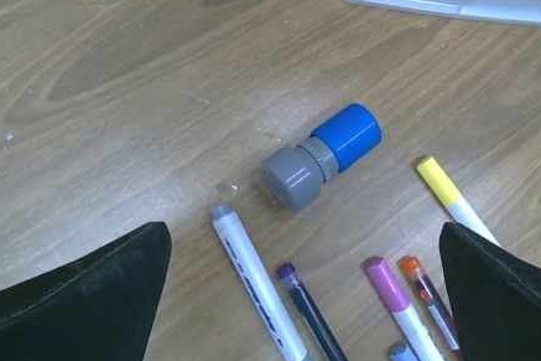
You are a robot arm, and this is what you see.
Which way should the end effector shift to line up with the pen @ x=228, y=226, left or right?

left

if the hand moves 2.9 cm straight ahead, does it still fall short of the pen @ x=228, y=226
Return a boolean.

True

